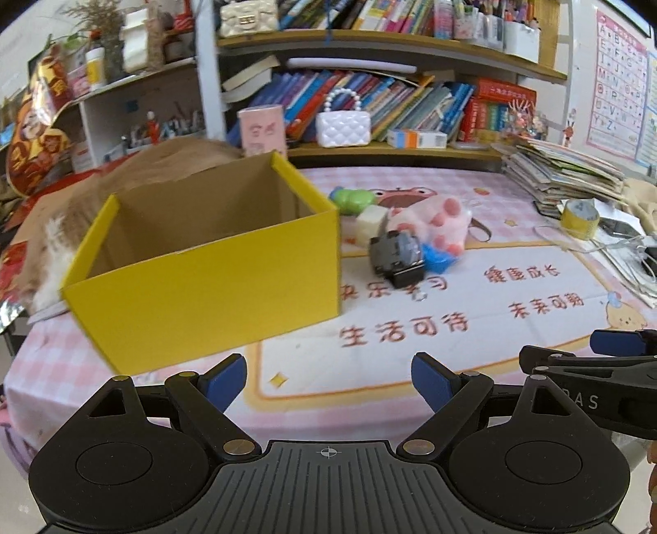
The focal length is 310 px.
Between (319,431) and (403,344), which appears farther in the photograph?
(403,344)

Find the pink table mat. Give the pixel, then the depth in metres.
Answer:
(411, 329), 0.295 metres

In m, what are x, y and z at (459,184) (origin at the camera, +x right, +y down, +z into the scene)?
(0.281, -0.216, 0.604)

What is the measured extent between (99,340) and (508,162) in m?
0.872

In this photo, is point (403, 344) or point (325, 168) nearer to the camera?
point (403, 344)

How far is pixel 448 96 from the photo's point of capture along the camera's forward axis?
65.1 cm

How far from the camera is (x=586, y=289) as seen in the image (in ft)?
1.082

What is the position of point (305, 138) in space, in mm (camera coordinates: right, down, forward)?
(-62, -360, 703)

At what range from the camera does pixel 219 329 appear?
0.845 ft

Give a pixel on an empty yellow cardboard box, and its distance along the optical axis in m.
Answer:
[205, 279], 0.222 m

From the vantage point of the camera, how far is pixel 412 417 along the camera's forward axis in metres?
0.223

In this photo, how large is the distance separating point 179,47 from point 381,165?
614mm

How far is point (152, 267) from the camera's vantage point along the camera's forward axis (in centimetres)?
19.7

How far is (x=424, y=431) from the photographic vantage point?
6.5 centimetres

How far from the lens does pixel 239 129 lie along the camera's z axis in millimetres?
677

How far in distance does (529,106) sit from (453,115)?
254 mm

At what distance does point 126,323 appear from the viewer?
0.213 m

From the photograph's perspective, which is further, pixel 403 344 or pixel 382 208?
pixel 382 208

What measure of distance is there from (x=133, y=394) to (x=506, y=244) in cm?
48.4
